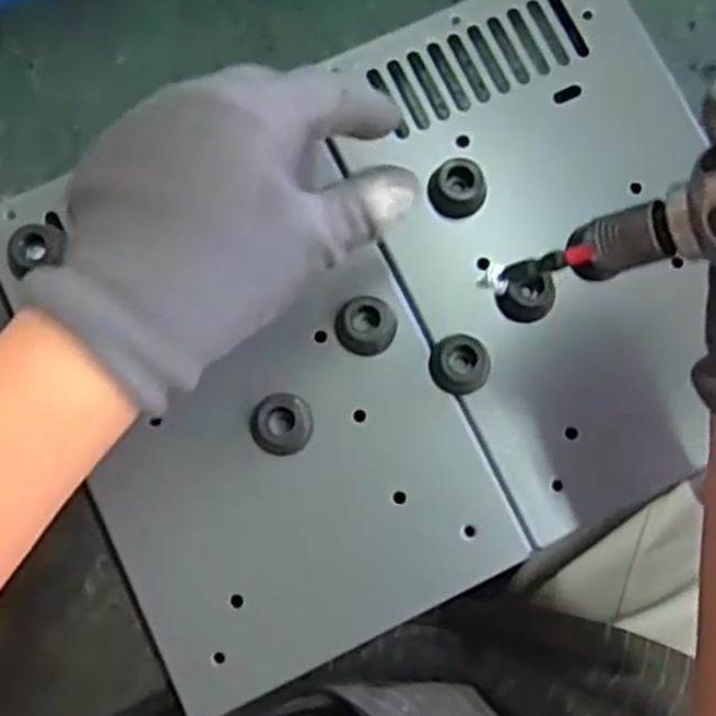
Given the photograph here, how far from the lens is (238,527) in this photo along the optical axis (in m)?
0.352

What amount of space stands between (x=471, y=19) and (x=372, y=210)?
0.454ft

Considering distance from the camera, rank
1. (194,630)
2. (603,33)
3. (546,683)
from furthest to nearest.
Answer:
(546,683) > (603,33) > (194,630)

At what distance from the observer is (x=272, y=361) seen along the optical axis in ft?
1.194

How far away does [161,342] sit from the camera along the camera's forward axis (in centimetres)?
26.9

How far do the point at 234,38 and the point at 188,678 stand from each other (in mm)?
280

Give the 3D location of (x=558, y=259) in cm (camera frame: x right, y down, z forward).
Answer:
(6.3, -3.1, 27.5)

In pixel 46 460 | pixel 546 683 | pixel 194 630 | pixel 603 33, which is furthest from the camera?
pixel 546 683

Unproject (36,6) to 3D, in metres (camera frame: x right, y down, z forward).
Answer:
(-0.147, -0.161, 0.408)

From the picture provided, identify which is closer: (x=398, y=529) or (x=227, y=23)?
(x=398, y=529)

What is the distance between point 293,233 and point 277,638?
16.1 cm

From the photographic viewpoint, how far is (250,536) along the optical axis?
0.351 m

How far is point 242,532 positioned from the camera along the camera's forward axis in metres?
0.352

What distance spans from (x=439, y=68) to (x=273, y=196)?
150 millimetres

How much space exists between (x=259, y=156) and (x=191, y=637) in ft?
0.619

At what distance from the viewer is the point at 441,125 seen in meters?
0.386

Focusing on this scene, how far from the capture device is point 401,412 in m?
0.360

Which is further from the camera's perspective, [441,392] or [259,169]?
[441,392]

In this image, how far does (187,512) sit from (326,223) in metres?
0.134

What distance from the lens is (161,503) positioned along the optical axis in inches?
13.93

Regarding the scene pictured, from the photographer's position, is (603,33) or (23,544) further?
(603,33)

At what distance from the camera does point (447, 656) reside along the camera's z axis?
518 millimetres

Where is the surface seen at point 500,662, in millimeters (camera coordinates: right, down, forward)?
(81, 173, 494)
